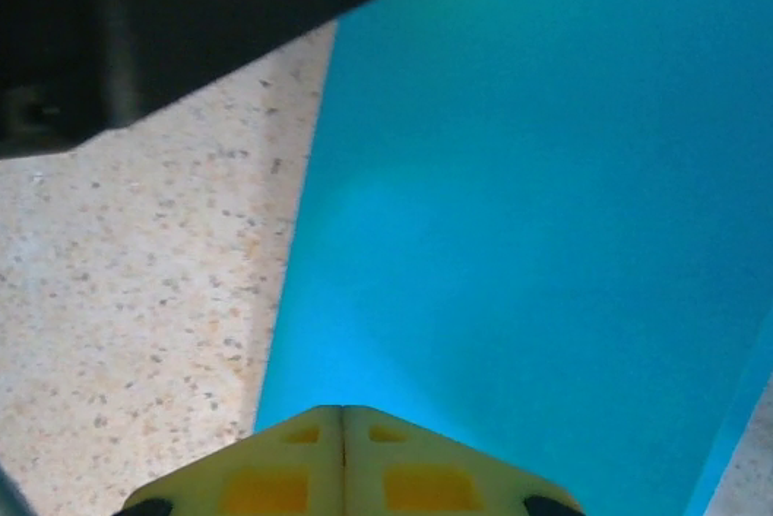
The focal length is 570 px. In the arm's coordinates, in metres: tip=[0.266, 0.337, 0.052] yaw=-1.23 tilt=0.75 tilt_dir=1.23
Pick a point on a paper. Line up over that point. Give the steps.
Paper: at (539, 202)
Going straight down, the gripper lands at: (442, 383)
Error right in the image ≈ 0.021 m
Error up in the image ≈ 0.038 m
Image right, in the arm's axes = (cos(yaw), sin(yaw)) = (cos(-1.23), sin(-1.23)) = (0.334, -0.942)
Image up, in the arm's axes = (-sin(yaw), cos(yaw)) = (0.942, 0.334)
Move = error right × image right + error up × image up = 0.021 × (0.334, -0.942) + 0.038 × (0.942, 0.334) = (0.043, -0.007) m
Target = tip + move = (0.266, 0.337) + (0.043, -0.007) = (0.309, 0.330) m
Length of the move = √(0.043² + (-0.007)²) = 0.044 m
Lined up before the move (within 0.02 m)? 0.044 ≥ 0.02, so no
